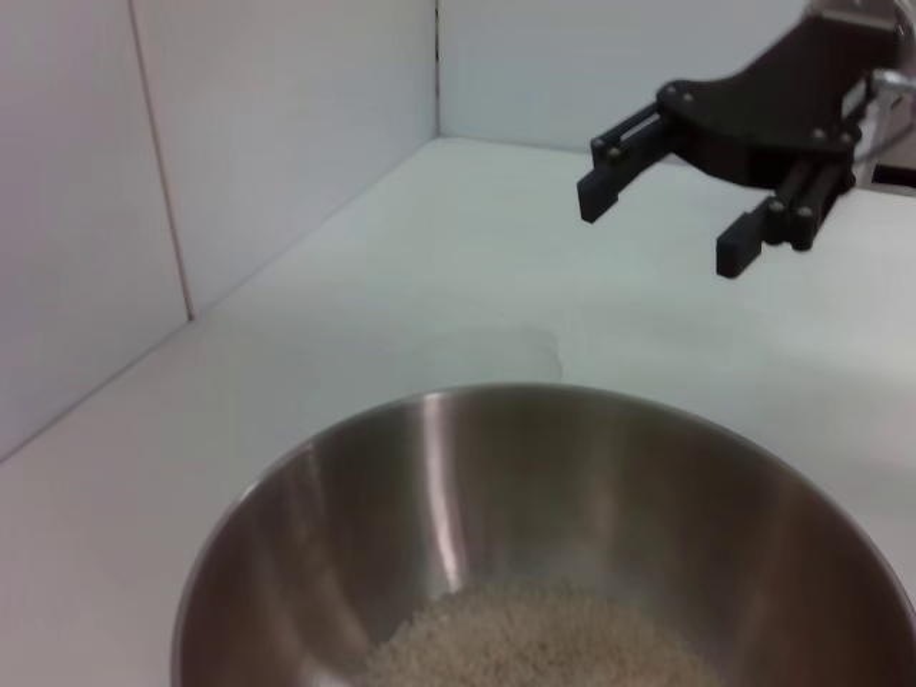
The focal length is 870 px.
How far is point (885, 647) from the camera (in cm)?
27.2
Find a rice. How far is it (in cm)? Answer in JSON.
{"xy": [544, 659], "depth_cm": 34.8}
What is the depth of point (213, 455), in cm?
46.4
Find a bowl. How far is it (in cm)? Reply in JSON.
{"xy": [474, 487], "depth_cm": 36.7}
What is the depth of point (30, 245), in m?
0.45
